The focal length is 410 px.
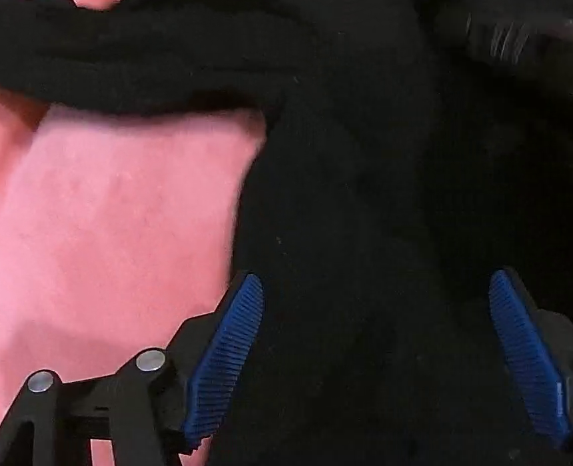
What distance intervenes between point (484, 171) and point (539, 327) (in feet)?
0.41

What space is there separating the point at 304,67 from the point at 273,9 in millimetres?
45

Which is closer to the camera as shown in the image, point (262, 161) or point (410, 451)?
point (410, 451)

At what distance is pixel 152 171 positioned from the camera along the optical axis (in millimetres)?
198

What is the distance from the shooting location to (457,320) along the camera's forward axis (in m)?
0.17

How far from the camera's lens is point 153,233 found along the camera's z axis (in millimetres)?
189

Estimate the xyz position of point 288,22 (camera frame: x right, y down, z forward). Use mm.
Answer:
(-3, -117, 211)

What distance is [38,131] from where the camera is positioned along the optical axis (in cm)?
22.6

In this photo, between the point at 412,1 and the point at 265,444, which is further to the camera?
the point at 412,1

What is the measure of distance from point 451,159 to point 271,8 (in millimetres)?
134

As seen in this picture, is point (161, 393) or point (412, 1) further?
point (412, 1)

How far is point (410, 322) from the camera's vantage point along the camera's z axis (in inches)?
6.62

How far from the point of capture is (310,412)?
16.0 cm

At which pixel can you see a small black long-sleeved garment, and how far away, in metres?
(348,124), 0.194 metres

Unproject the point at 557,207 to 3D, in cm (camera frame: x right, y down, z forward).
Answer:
(13.4, -0.9, 17.3)

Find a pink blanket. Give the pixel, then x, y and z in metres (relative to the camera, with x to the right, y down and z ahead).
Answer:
(43, 205), at (-0.138, -0.009, 0.202)

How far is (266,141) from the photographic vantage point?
0.20 m

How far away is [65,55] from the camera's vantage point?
0.22 metres

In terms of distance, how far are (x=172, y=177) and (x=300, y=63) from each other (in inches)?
3.50
